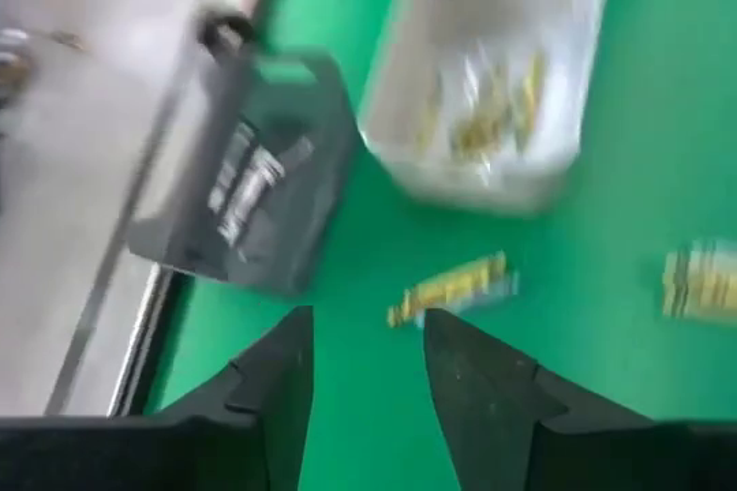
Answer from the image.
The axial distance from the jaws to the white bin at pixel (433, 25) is 0.335 m.
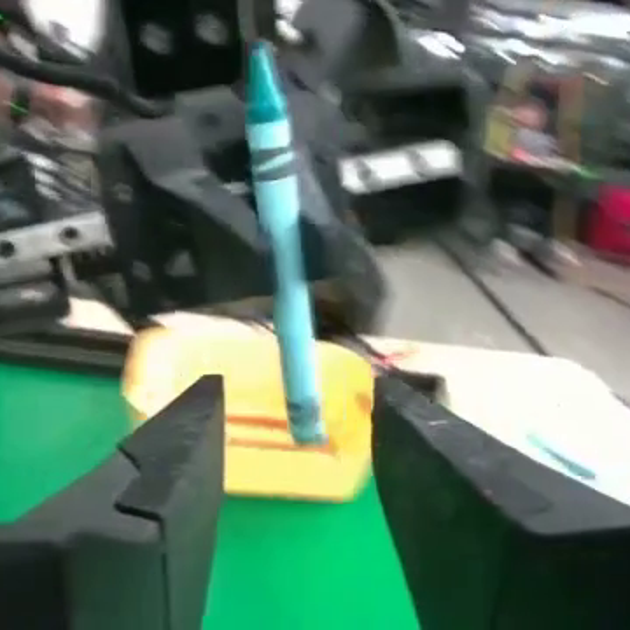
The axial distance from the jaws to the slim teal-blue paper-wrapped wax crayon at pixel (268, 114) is 0.034 m.
